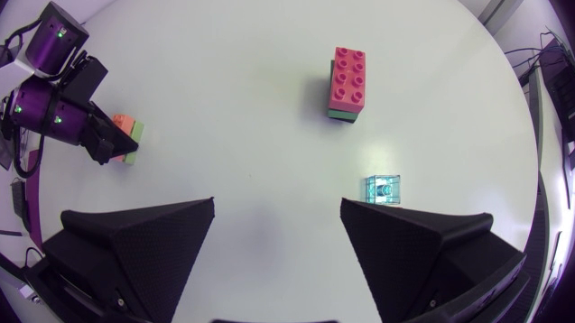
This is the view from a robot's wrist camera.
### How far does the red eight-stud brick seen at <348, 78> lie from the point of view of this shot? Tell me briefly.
The red eight-stud brick seen at <348, 78> sits about 17.5 centimeters away.

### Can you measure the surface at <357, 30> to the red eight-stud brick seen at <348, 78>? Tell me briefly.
Approximately 15.7 centimeters.

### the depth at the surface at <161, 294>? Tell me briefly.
5.5 centimeters.

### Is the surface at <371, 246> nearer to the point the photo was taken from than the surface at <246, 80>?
Yes.

